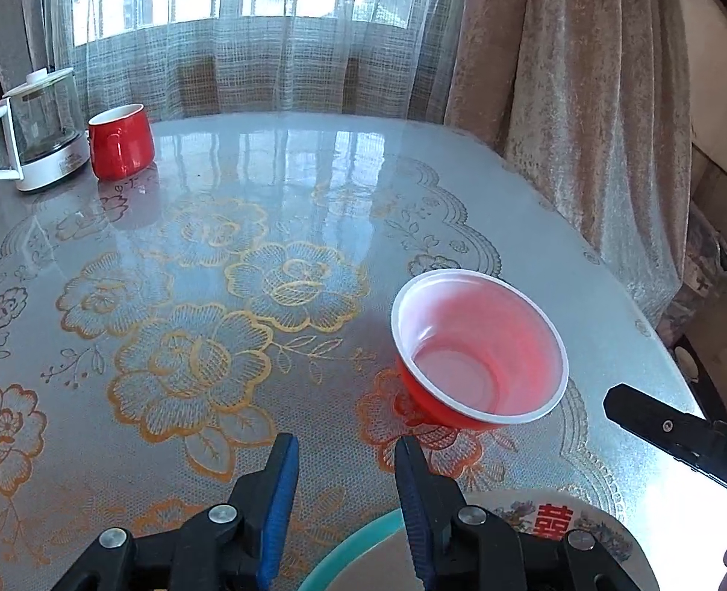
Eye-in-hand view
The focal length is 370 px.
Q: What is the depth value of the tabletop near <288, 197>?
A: around 390 mm
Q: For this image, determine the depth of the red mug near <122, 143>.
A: around 357 mm
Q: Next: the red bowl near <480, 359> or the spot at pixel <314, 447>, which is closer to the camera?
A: the spot at pixel <314, 447>
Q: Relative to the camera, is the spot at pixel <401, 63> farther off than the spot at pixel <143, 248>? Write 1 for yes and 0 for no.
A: 1
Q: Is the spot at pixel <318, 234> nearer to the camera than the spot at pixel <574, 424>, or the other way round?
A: the spot at pixel <574, 424>
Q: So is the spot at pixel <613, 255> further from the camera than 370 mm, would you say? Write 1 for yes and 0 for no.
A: 1
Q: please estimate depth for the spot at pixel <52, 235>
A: around 301 mm
